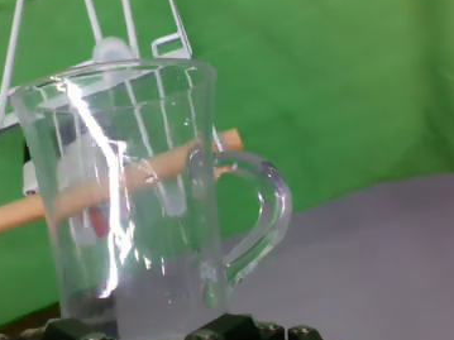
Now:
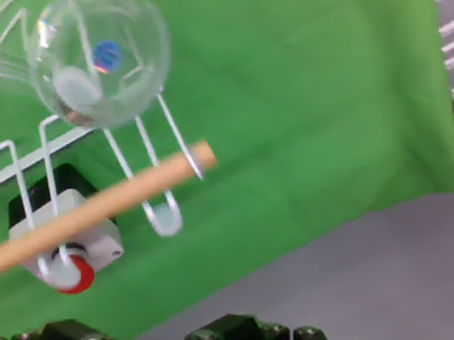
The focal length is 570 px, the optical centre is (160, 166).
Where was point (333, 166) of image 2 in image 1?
[358, 130]
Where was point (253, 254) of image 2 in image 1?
[245, 191]
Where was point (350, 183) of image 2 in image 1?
[367, 150]
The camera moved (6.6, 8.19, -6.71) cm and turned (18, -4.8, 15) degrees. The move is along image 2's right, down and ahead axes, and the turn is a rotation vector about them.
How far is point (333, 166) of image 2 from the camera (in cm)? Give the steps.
Match in image 1: (358, 130)
Lens distortion: small
With the camera's turn undone = (358, 130) rotated by (-18, 4.8, -15) degrees = (424, 252)
Shift in x = 424 - 333 = 91 px
Pixels from centre = 424 - 160 = 264 px
Depth = (focal length * move right - pixels from centre * move ahead) / shift = (570 * 6.6 - 264 * (-6.71)) / 91 = (3762 - (-1771.44)) / 91 = 5533.44 / 91 = 60.8 cm
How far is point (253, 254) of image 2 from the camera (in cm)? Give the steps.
Match in image 1: (245, 191)
Lens distortion: small
With the camera's turn undone = (245, 191) rotated by (-18, 4.8, -15) degrees = (330, 347)
Shift in y = 347 - 254 = 93 px
Pixels from centre = 347 - 166 = 181 px
Depth = (focal length * move down - pixels from centre * move ahead) / shift = (570 * 8.19 - 181 * (-6.71)) / 93 = (4668.3 - (-1214.51)) / 93 = 5882.81 / 93 = 63.3 cm
